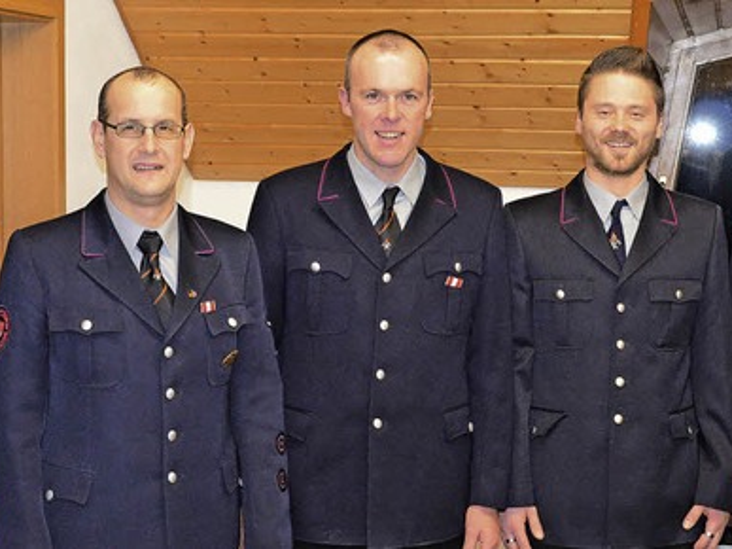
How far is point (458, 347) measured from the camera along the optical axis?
294 centimetres

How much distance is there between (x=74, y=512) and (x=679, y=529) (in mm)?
1319

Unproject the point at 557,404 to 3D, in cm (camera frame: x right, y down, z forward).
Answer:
(42, 29, 296)

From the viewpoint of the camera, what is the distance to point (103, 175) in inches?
216

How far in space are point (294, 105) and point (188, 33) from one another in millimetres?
577

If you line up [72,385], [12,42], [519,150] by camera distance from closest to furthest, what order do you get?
[72,385] → [12,42] → [519,150]

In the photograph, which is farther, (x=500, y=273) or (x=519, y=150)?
(x=519, y=150)

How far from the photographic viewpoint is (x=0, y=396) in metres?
2.51

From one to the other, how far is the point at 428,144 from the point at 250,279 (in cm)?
331

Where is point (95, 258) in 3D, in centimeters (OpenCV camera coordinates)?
(-52, -3, 260)

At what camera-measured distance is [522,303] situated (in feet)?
9.73

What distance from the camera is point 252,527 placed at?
268 centimetres

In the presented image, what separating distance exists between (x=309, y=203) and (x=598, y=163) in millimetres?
645

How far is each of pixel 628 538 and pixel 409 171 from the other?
37.1 inches

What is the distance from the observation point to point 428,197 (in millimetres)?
2946

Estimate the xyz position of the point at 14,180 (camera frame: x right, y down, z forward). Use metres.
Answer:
(-1.33, -0.35, 5.07)

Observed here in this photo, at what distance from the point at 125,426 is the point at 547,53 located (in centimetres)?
327

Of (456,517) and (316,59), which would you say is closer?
(456,517)

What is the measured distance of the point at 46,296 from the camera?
8.40 feet

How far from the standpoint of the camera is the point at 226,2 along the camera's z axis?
5374 mm

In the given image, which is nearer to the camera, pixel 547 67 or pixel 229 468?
pixel 229 468

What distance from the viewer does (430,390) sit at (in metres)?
2.92

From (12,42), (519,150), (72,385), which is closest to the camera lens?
(72,385)
